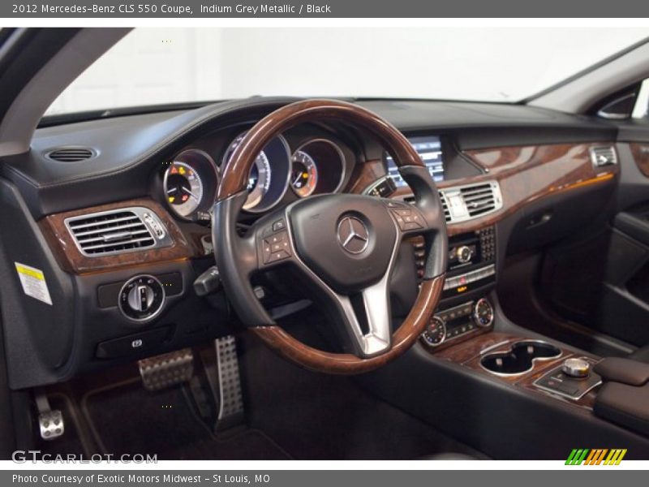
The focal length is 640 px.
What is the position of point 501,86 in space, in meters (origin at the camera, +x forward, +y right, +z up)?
(3.16, 0.87, 0.77)

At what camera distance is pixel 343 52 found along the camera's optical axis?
4.10 meters

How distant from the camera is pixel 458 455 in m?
1.27

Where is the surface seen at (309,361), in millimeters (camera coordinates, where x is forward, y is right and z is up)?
(1126, -26, -207)

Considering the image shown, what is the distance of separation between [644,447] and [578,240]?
1.22 metres

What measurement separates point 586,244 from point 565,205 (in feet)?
1.01

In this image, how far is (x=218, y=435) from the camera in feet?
6.39

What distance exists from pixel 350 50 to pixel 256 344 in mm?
2606

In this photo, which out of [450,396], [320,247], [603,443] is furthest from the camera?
[450,396]

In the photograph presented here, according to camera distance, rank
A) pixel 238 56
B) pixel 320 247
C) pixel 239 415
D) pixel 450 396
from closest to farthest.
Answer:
pixel 320 247
pixel 450 396
pixel 239 415
pixel 238 56

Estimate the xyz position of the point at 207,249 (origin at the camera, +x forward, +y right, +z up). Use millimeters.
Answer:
(1360, -248, -13)

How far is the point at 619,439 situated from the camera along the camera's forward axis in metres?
1.35

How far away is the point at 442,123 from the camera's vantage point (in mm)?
1847

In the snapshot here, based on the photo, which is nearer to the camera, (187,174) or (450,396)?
(187,174)

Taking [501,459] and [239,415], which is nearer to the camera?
[501,459]

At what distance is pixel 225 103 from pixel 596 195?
4.92 feet

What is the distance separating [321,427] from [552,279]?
1077 mm

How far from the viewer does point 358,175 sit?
161 cm

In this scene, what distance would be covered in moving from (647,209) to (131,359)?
1.87 metres

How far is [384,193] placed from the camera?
61.9 inches

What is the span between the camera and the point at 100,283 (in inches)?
48.4

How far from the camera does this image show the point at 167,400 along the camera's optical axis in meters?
1.91
